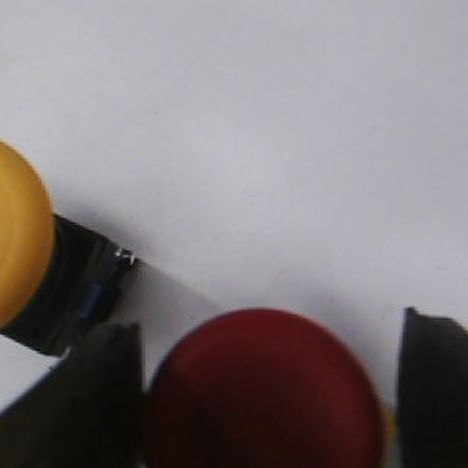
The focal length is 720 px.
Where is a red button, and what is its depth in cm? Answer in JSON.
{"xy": [264, 433], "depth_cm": 11.4}
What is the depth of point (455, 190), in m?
0.20
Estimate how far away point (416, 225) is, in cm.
19.8
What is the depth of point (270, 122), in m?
0.20
